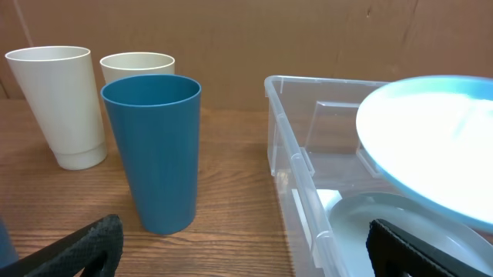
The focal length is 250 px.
1. in the frame, does the beige cup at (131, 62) sit left or right of the container at (324, 169)?
left
2. So if the arm pushes the gripper 30 in forward, do the fingertips end up past the container at (324, 169) or not?
yes
3. Relative to the photo, should the beige cup be pushed down or up so it arrives at the container at (324, 169)?
down
